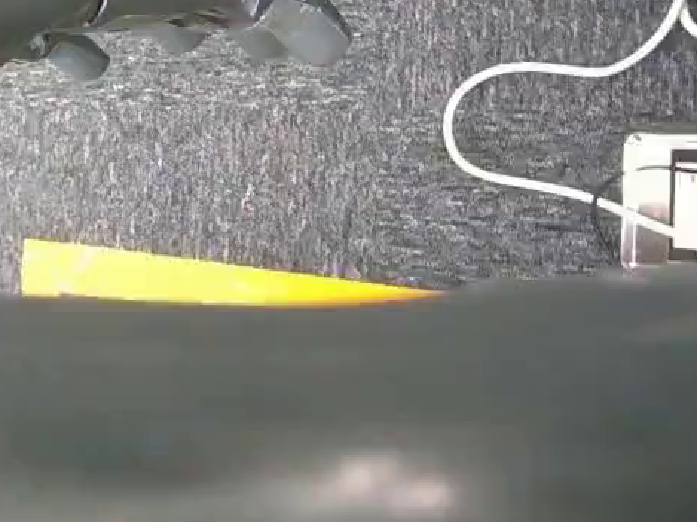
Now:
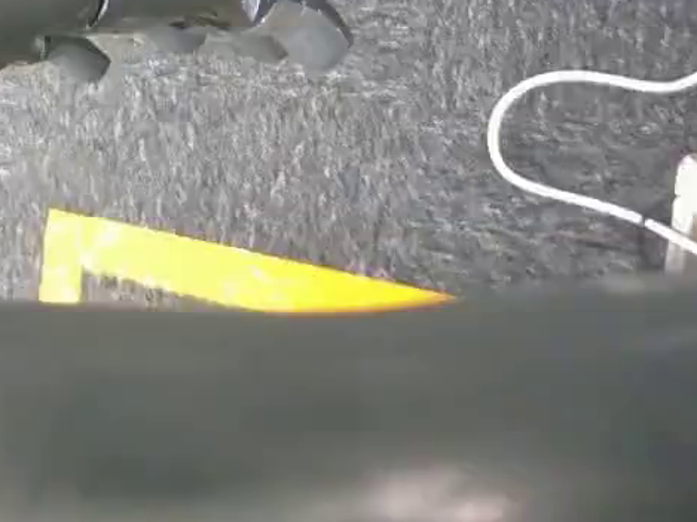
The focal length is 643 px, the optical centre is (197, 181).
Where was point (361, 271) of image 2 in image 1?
[335, 273]
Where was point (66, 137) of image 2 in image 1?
[36, 166]
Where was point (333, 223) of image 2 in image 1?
[304, 229]
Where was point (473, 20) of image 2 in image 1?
[420, 22]
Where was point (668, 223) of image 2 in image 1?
[618, 201]
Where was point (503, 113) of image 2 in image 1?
[455, 108]
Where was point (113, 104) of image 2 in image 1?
[81, 130]
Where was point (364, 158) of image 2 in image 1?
[329, 162]
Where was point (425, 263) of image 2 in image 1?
[396, 260]
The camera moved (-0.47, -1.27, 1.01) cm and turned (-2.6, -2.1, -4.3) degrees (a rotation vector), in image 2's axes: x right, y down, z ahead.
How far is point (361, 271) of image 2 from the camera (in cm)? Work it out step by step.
Match in image 1: (335, 273)
Lens distortion: small
Corrected for the turn = (335, 273) rotated by (2.6, 2.1, 4.3) degrees = (353, 255)
Shift in y = 255 - 271 = -16 px
Pixels from centre = 255 - 181 = 74 px
Depth = (focal length × move down - pixels from centre × move ahead) / shift = (643 × (-1.27) - 74 × 1.01) / (-16) = (-816.61 - 74.74) / (-16) = -891.35 / (-16) = 55.7 cm
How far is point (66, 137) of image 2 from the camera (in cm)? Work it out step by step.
Match in image 1: (36, 166)
Lens distortion: small
Corrected for the turn = (36, 166) rotated by (2.6, 2.1, 4.3) degrees = (63, 126)
Shift in y = 126 - 137 = -11 px
Pixels from centre = 126 - 181 = -55 px
Depth = (focal length × move down - pixels from centre × move ahead) / shift = (643 × (-1.27) - (-55) × 1.01) / (-11) = (-816.61 - (-55.55)) / (-11) = -761.06 / (-11) = 69.2 cm
